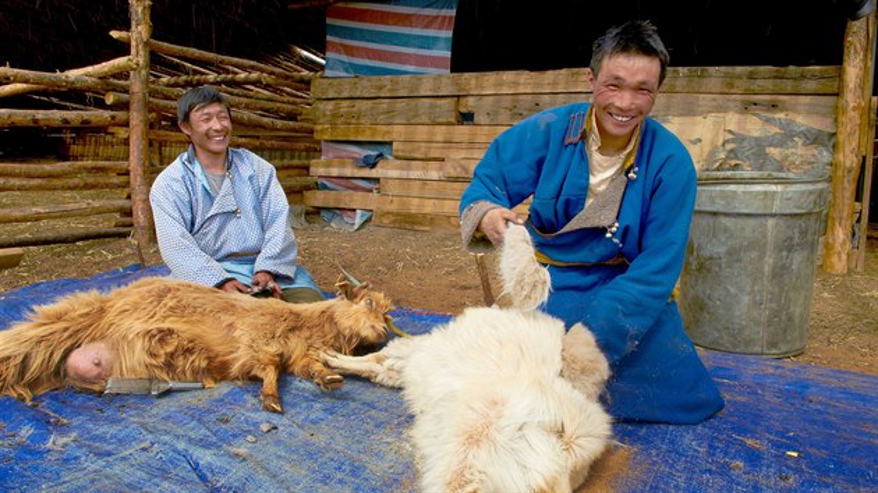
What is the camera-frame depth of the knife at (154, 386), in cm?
239.8
